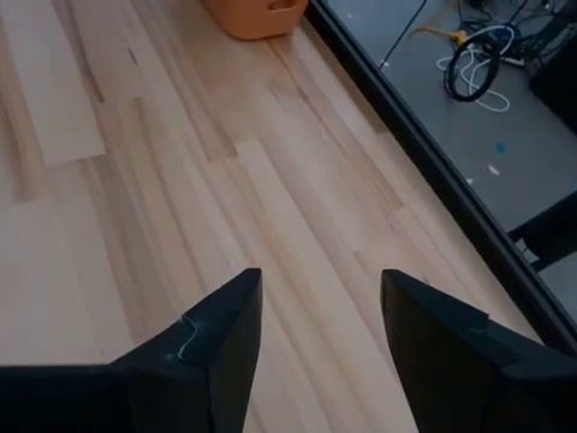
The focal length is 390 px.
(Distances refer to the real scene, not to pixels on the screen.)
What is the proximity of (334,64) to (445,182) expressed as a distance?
17.2 centimetres

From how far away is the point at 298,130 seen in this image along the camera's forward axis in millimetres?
352

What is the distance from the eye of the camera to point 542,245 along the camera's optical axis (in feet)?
3.861

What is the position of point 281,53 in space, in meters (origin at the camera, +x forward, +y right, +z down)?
(0.401, -0.007, -0.167)

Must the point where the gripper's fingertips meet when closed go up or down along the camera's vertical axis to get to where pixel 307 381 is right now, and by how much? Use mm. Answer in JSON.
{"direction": "down", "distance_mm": 85}

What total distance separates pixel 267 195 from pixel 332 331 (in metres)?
0.113

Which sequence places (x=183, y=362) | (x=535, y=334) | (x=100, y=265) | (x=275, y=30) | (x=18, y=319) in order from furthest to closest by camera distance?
(x=275, y=30), (x=535, y=334), (x=100, y=265), (x=18, y=319), (x=183, y=362)

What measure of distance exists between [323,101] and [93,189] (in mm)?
223

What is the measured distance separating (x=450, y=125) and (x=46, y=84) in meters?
1.775

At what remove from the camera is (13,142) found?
0.274 metres

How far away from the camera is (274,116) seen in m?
0.353

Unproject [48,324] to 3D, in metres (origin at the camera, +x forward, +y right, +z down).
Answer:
(0.223, -0.139, 0.063)

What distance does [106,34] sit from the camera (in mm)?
350

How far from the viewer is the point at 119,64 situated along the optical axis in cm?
33.6

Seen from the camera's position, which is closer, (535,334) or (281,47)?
(535,334)

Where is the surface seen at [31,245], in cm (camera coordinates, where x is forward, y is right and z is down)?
(24.2, -16.2, 1.9)

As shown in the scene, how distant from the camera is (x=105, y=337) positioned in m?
0.227

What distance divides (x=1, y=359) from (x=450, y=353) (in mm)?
238

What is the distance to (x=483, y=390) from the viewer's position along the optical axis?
6.1 cm

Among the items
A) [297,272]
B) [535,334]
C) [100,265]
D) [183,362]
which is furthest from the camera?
[535,334]

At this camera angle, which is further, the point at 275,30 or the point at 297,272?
the point at 275,30

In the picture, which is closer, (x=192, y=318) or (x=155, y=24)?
(x=192, y=318)

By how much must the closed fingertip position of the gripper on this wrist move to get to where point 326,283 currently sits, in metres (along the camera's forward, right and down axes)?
(0.173, 0.018, 0.029)

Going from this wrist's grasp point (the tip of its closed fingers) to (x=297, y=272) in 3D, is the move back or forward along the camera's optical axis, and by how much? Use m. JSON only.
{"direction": "forward", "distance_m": 0.172}

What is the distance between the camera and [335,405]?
242mm

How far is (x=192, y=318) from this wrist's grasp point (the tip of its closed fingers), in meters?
0.044

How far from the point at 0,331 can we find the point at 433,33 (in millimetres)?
2428
